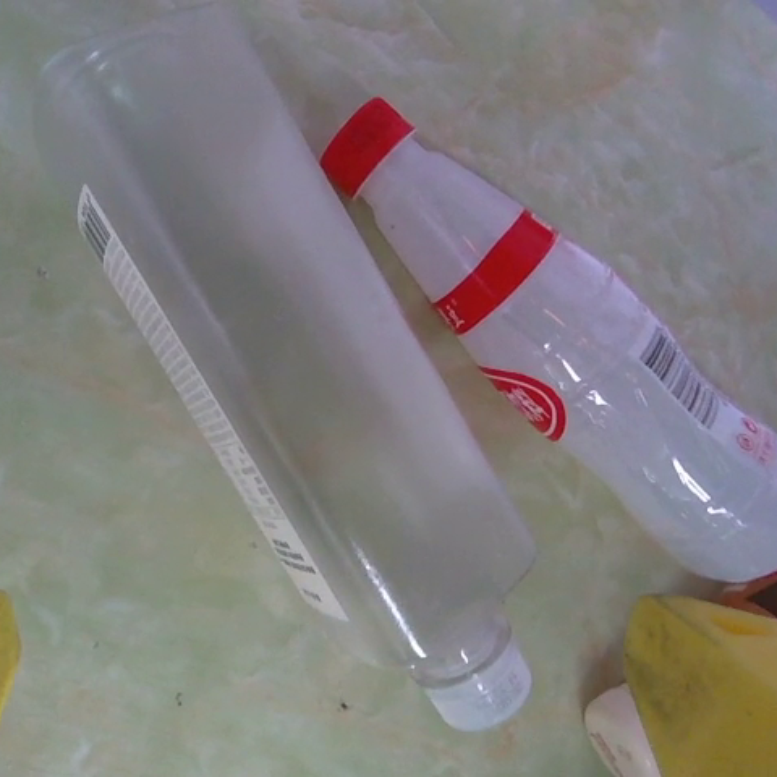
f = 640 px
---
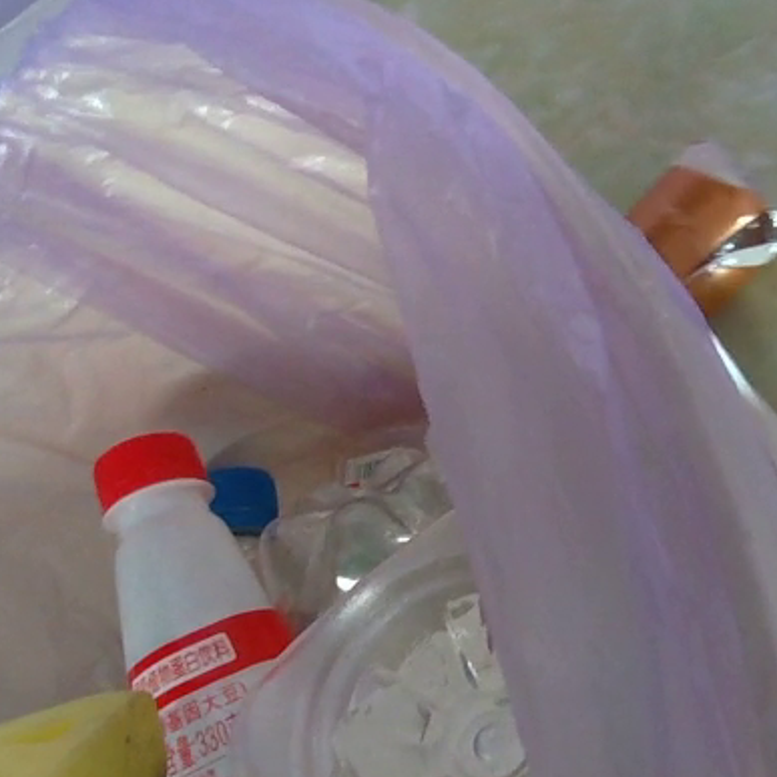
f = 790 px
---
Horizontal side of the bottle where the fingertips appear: right
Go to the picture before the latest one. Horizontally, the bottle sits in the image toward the left.
